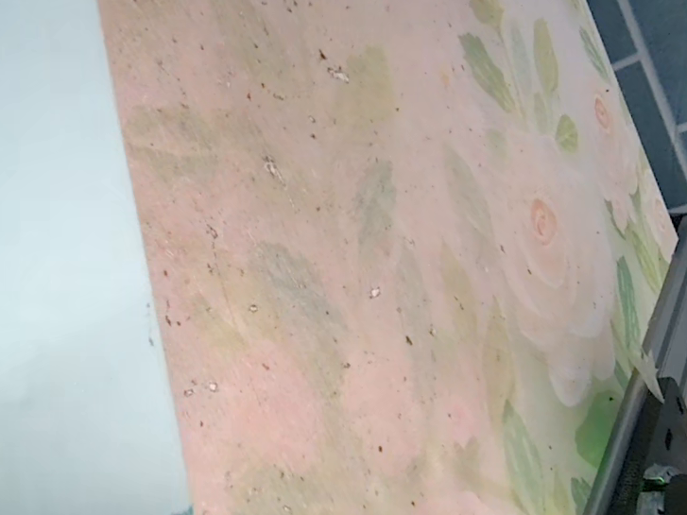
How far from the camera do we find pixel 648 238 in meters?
0.503

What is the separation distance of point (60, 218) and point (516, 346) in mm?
251

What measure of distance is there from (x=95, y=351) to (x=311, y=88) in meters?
0.161

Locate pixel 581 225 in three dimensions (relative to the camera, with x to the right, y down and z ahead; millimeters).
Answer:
(133, -15, 413)

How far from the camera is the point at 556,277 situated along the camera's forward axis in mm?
370

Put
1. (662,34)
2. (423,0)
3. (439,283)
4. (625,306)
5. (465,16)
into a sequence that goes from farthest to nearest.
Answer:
(662,34) → (625,306) → (465,16) → (423,0) → (439,283)

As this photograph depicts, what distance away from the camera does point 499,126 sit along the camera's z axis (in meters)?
0.359

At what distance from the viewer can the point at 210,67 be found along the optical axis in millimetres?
201

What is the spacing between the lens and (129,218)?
114 mm

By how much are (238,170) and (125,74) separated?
0.045 metres

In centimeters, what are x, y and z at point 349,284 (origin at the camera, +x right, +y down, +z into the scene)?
(0.0, 1.0, 23.0)

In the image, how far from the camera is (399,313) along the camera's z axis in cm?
24.9

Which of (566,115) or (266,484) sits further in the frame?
(566,115)

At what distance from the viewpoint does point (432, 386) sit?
0.839 feet

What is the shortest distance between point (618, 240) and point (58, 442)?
0.426m

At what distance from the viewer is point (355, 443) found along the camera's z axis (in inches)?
8.37

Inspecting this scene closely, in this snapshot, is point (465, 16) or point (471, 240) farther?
point (465, 16)

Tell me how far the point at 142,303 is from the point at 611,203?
410 millimetres

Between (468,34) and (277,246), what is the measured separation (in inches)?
7.81

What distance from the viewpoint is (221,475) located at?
16.7cm

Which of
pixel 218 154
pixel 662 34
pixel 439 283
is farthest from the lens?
pixel 662 34

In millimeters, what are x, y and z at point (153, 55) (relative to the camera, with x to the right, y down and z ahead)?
(-57, -55, 184)

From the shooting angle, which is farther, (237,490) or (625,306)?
(625,306)
